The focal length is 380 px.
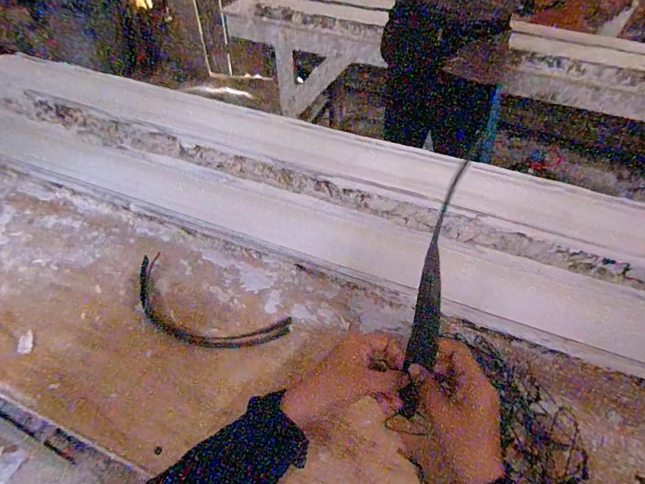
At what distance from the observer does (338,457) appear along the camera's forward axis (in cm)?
39.5

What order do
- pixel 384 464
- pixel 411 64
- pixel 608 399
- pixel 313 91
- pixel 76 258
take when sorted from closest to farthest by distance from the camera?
pixel 384 464 < pixel 608 399 < pixel 76 258 < pixel 411 64 < pixel 313 91

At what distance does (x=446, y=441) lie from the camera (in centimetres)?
39.9

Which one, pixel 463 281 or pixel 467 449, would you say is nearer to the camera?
pixel 467 449

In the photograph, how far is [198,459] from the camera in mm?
366

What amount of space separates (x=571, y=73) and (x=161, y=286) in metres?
1.33

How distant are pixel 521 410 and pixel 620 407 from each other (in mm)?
131

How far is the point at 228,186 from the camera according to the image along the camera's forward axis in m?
0.66

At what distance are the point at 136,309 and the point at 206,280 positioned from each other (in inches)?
3.78

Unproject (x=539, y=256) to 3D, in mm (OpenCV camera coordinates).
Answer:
(333, 23, 579)

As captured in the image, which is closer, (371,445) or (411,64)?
(371,445)

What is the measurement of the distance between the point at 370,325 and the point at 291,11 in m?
1.29

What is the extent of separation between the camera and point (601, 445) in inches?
15.89

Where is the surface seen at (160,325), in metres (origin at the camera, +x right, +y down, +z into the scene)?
(-0.209, 0.109, 0.507)

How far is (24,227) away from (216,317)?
0.37 meters

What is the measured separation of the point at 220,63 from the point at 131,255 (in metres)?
2.43

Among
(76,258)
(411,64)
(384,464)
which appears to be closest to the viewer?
(384,464)

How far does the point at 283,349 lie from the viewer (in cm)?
48.0

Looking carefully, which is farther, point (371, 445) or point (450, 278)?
point (450, 278)

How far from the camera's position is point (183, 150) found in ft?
2.47

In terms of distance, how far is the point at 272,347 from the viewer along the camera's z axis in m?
0.48

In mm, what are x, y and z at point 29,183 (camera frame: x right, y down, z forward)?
(-523, -103, 708)

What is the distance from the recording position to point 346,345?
484 mm
